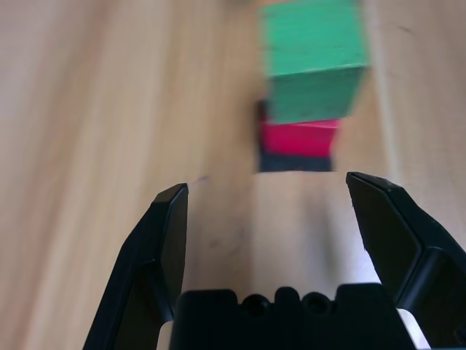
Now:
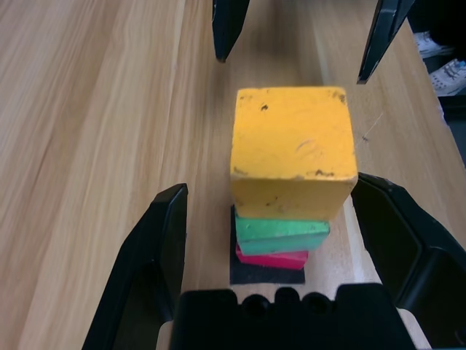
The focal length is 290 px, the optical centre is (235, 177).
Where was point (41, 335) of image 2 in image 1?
[84, 215]
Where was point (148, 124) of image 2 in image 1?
[180, 28]
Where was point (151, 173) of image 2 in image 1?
[183, 74]
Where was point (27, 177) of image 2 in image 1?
[65, 82]
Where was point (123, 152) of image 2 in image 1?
[155, 56]
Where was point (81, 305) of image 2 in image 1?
[118, 191]
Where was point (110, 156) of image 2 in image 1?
[143, 60]
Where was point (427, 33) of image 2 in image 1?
out of view
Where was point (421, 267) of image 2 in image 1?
on the gripper
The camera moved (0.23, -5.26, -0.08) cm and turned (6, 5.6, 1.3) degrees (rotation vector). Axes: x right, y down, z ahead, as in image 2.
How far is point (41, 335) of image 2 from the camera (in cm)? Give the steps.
Match in image 1: (84, 215)
Lens distortion: small
Corrected for the turn = (84, 215) rotated by (-6, -5.6, -1.3) degrees = (44, 254)
Shift in y = 254 − 335 = -81 px
Pixels from centre = 254 − 177 = 77 px
Depth = (focal length × move down − pixels from centre × move ahead) / shift = (290 × (-5.26) − 77 × (-0.08)) / (-81) = (-1525.4 − (-6.16)) / (-81) = -1519.24 / (-81) = 18.8 cm
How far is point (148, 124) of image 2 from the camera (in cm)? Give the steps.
Match in image 1: (180, 28)
Lens distortion: small
Corrected for the turn = (180, 28) rotated by (-6, -5.6, -1.3) degrees = (150, 63)
Shift in y = 63 − 124 = -61 px
Pixels from centre = 63 − 177 = -114 px
Depth = (focal length × move down − pixels from centre × move ahead) / shift = (290 × (-5.26) − (-114) × (-0.08)) / (-61) = (-1525.4 − 9.12) / (-61) = -1534.52 / (-61) = 25.2 cm
